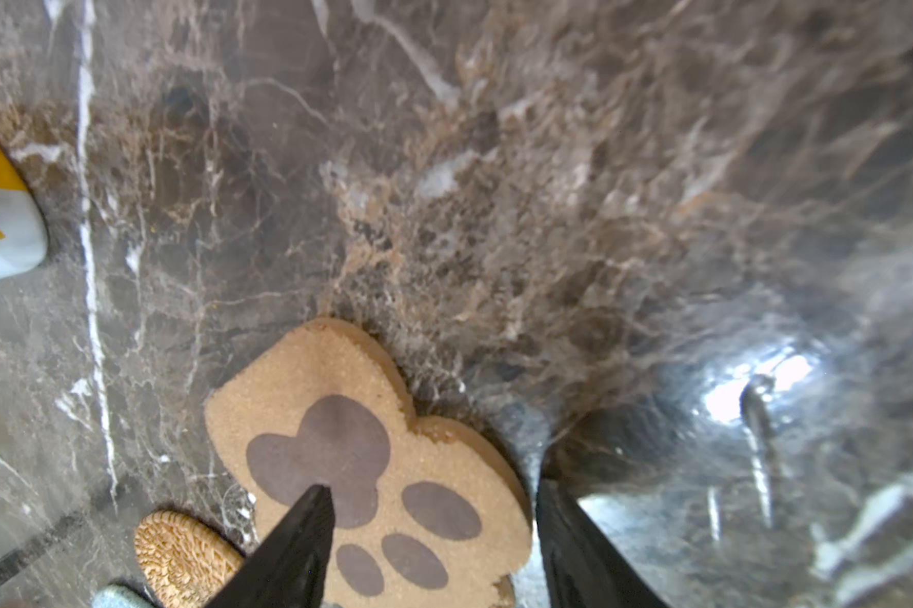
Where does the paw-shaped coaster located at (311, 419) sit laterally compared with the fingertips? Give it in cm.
About 4.0cm to the left.

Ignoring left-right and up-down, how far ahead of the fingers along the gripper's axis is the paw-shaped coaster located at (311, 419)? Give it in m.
0.021m from the fingertips.

